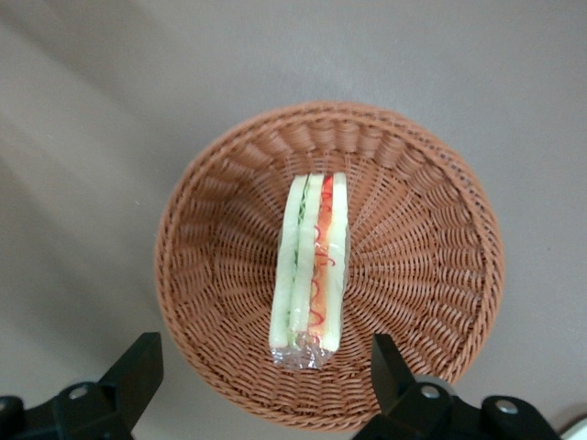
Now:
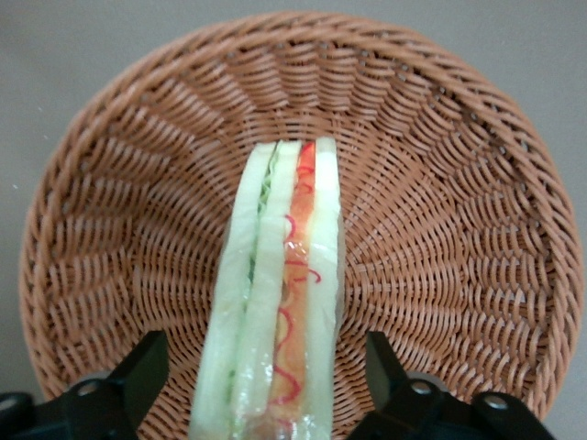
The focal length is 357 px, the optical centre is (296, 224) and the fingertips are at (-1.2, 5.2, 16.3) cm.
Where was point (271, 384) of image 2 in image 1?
[309, 317]
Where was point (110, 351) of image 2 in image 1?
[203, 308]
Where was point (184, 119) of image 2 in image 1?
[249, 162]
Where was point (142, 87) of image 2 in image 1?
[229, 150]
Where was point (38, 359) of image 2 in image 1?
[166, 311]
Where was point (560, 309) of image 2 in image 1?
[488, 282]
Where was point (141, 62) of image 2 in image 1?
[228, 134]
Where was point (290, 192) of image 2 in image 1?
[317, 211]
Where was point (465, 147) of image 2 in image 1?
[430, 178]
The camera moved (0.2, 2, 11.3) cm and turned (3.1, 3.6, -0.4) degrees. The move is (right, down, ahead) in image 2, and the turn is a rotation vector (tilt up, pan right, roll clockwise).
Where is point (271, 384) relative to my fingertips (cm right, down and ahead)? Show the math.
Match in image 1: (309, 317)
Lens distortion: small
Without the rotation = (309, 317) rotated by (-3.1, -3.6, 0.4) degrees = (286, 338)
Parallax in y = 338 − 384 = -46 px
Pixels from centre = 338 − 224 = 114 px
Depth = (focal length × move down − pixels from centre × move ahead) / parallax = (357 × 2 − 114 × 11.3) / (-46) = (714 − 1288.2) / (-46) = -574.2 / (-46) = 12.5 cm
Right of the camera = (x − centre x) × depth / focal length = (271 − 296) × 12.5 / 357 = -0.9 cm
Down from the camera = (y − centre y) × depth / focal length = (384 − 224) × 12.5 / 357 = 5.6 cm
Offset = (right, down, depth) − fingertips = (-0.9, 5.6, 12.5) − (-1.2, 5.2, 16.3) = (0.3, 0.4, -3.8) cm
If I closed now, would that point be between the fingertips? maybe
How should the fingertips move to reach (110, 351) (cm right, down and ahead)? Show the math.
Match in image 1: (203, 308)
Lens distortion: small
Without the rotation = (203, 308) rotated by (-3.1, -3.6, 0.4) degrees = (176, 330)
Parallax in x = 176 − 110 = 66 px
Pixels from centre = 176 − 296 = -120 px
Depth = (focal length × move right − pixels from centre × move ahead) / parallax = (357 × 0.2 − (-120) × 11.3) / 66 = (71.4 − (-1356)) / 66 = 1427.4 / 66 = 21.6 cm
Right of the camera = (x − centre x) × depth / focal length = (110 − 296) × 21.6 / 357 = -11.3 cm
Down from the camera = (y − centre y) × depth / focal length = (351 − 224) × 21.6 / 357 = 7.7 cm
Offset = (right, down, depth) − fingertips = (-11.3, 7.7, 21.6) − (-1.2, 5.2, 16.3) = (-10.1, 2.5, 5.3) cm
If I closed now, would that point be between the fingertips? no
